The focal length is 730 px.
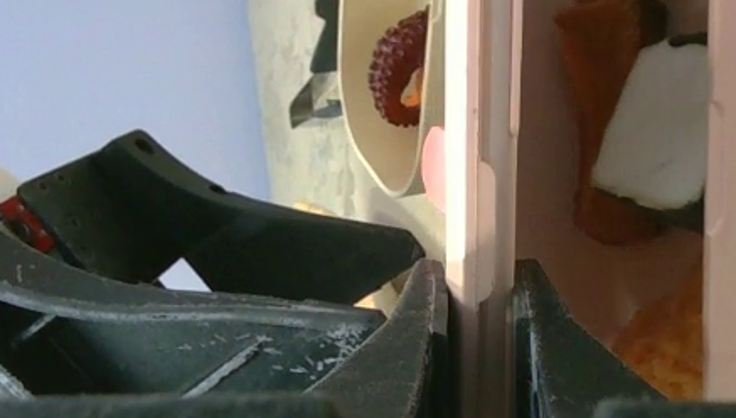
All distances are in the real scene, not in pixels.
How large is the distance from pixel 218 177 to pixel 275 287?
0.54 m

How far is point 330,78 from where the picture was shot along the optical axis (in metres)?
0.52

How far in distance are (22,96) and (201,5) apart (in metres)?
0.20

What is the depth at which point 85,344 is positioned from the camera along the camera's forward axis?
0.21 meters

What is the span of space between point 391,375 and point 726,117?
0.08 meters

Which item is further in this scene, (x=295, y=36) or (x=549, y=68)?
(x=295, y=36)

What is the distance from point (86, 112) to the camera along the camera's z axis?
779 mm

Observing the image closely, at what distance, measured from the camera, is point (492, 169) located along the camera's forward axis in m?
0.11

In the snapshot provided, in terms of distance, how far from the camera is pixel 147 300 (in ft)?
0.66

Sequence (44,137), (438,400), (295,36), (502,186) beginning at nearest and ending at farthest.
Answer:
1. (438,400)
2. (502,186)
3. (295,36)
4. (44,137)

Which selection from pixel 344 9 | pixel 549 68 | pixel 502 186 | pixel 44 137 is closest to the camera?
pixel 502 186

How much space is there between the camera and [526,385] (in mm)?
84

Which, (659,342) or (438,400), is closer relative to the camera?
(438,400)

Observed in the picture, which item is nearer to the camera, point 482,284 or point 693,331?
point 482,284

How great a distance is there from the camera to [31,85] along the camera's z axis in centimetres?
76.8

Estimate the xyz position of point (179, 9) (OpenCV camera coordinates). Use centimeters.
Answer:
(-19.7, -21.3, 81.1)

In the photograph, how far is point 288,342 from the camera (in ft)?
0.66

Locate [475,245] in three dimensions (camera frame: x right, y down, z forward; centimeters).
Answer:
(1.7, 0.6, 11.7)

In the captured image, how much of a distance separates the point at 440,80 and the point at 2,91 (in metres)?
0.63

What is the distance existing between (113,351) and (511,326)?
0.438ft

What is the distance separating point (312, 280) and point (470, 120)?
17.5cm

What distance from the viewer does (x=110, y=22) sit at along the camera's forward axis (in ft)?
2.60

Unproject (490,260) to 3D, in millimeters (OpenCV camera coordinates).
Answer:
(20, 8, 116)
